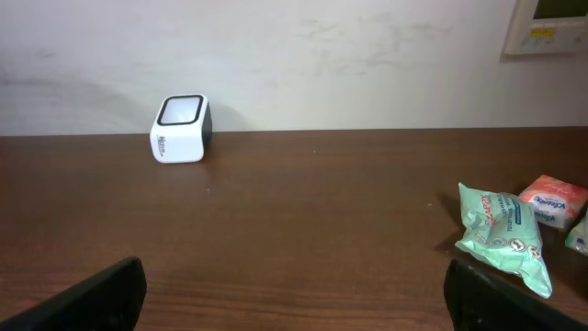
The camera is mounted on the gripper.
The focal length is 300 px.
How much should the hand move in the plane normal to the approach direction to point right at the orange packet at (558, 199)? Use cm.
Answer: 31.2 to the right / 11.0 down
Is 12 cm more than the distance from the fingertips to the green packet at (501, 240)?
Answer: no
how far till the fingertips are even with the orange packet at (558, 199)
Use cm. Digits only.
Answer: 23.0
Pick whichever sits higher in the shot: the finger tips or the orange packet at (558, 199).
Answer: the orange packet at (558, 199)
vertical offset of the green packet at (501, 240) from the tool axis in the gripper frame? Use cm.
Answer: 11.5 down
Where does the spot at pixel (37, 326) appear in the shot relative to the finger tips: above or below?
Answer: below
